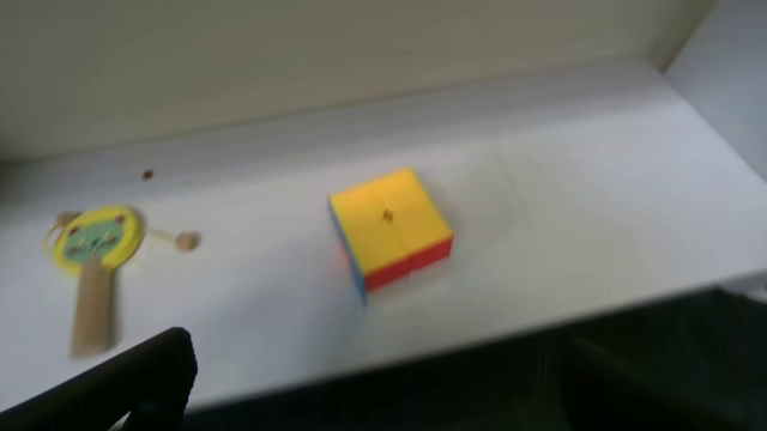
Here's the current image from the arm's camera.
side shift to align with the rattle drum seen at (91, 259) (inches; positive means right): -7
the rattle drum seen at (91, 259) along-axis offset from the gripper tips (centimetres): 13
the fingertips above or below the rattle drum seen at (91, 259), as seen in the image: below
